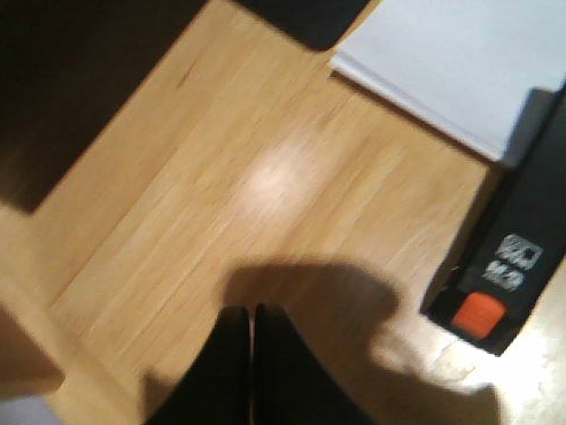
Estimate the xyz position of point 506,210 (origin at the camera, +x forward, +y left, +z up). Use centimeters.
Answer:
(22.8, -8.7, 0.1)

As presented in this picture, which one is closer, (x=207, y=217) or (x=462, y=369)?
(x=462, y=369)

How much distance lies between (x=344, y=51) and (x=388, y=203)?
0.089 m

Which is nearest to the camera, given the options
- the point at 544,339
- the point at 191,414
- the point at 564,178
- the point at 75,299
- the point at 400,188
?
the point at 191,414

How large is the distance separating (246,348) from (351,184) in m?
0.215

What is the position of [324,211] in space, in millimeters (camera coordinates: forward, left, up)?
(306, -22, 0)

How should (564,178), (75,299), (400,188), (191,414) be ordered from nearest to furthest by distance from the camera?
(191,414), (564,178), (400,188), (75,299)

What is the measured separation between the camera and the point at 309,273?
299mm

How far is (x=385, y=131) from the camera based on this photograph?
0.305 meters

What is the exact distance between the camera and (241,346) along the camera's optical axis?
98mm

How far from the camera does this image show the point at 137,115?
349 millimetres

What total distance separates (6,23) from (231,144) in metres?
0.195

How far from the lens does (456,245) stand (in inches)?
11.17

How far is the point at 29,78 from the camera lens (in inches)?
14.70

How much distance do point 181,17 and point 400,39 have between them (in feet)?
0.446

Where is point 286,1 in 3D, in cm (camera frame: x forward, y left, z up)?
(33.4, -0.2, 12.4)

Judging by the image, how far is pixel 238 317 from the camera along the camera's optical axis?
0.110 metres

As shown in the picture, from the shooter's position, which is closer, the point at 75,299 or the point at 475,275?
the point at 475,275

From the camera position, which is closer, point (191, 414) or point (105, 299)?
point (191, 414)

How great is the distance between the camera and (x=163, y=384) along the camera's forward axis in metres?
0.309

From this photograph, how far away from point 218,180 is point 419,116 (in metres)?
0.115

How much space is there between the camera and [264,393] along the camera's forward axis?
9.2 centimetres
